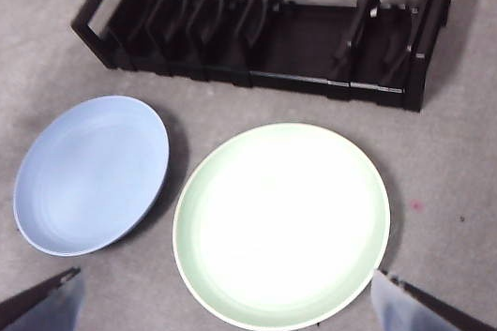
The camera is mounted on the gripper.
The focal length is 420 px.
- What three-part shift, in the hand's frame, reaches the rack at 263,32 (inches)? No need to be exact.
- 1 inch to the right; 3 inches up; 16 inches forward
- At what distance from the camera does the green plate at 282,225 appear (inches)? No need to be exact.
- 16 inches
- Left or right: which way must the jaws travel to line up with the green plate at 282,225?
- Right
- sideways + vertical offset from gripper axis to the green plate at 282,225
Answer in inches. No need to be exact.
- 2 inches to the right; 4 inches down
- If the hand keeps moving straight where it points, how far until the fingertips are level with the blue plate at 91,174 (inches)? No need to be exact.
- 14 inches
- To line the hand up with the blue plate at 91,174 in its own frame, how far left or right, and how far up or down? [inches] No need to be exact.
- 7 inches to the left; 3 inches down
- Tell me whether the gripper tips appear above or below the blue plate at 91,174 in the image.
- Below
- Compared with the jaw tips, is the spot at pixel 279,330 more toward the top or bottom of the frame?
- Bottom
